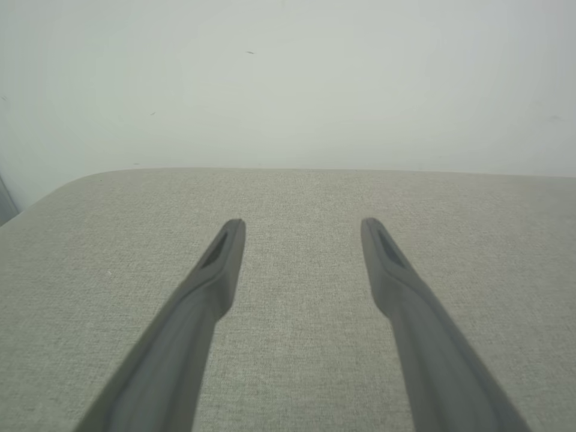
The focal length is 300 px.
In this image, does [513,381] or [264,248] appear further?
[264,248]

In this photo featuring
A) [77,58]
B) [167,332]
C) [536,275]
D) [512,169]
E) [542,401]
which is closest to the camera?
[167,332]

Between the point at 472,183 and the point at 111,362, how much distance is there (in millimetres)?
468

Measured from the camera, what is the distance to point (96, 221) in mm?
352

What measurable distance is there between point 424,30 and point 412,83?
9.2cm

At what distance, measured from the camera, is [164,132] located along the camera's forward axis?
639mm

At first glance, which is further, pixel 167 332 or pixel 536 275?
pixel 536 275

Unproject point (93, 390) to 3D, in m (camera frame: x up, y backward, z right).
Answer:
(-0.109, -0.192, -0.121)

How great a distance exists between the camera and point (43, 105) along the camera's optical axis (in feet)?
2.040

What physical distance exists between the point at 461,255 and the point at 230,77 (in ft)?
1.662

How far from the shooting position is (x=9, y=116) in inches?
25.22

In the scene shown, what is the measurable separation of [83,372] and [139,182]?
0.969 feet

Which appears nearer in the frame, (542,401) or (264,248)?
(542,401)

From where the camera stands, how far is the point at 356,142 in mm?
621

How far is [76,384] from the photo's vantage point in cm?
19.5

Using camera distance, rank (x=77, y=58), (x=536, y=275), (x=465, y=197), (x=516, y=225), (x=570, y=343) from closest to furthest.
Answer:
1. (x=570, y=343)
2. (x=536, y=275)
3. (x=516, y=225)
4. (x=465, y=197)
5. (x=77, y=58)

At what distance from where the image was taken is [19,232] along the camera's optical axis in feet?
1.147

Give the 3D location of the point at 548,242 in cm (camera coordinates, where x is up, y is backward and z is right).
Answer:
(-2.9, -29.1, 28.1)

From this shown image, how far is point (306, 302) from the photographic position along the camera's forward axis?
239 millimetres

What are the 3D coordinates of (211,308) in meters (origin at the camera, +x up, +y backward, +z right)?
(-0.024, -0.080, -0.020)

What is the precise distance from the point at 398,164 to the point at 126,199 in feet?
1.734

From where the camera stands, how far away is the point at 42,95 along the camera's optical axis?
611 millimetres

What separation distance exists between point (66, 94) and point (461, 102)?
79.8cm
